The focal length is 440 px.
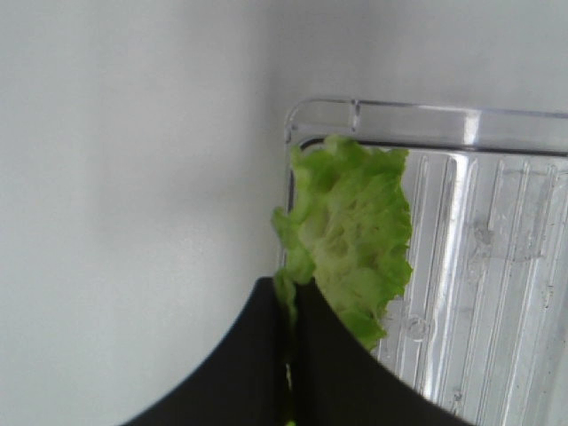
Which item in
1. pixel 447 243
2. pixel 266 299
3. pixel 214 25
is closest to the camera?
pixel 266 299

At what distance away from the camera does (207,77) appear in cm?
16.9

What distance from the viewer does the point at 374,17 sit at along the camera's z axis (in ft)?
0.556

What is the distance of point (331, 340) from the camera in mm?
85

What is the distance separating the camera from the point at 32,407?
0.192 meters

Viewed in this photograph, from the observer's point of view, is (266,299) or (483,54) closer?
(266,299)

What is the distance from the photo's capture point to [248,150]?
0.176m

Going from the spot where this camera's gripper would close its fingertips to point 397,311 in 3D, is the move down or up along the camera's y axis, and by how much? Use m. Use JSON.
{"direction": "down", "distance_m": 0.020}

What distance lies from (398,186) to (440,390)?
0.102m

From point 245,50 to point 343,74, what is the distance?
0.130 feet

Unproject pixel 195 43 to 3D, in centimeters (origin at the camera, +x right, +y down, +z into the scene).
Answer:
(-3.3, -5.7, 16.6)

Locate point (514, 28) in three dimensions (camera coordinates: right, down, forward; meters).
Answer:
(0.092, -0.065, 0.175)

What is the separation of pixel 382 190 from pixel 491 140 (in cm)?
5.6

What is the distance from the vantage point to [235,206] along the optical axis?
0.592 feet

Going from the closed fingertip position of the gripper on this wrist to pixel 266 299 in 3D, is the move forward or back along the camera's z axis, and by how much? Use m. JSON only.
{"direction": "back", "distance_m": 0.019}

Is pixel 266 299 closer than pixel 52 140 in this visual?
Yes

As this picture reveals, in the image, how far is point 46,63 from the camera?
0.163m

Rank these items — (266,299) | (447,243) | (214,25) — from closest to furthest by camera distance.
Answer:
(266,299), (214,25), (447,243)

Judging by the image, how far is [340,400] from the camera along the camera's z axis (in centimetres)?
6.5

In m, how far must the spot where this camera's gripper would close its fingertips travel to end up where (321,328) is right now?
0.033

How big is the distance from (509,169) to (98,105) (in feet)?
0.553

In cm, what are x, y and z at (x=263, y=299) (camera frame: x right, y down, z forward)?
(-0.4, 2.5, 10.2)

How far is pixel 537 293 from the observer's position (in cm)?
19.9

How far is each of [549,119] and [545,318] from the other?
8.9 cm

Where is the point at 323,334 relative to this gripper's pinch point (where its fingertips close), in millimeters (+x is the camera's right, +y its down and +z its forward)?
(8, -4, -34)

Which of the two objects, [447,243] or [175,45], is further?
[447,243]

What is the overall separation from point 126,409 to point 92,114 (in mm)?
129
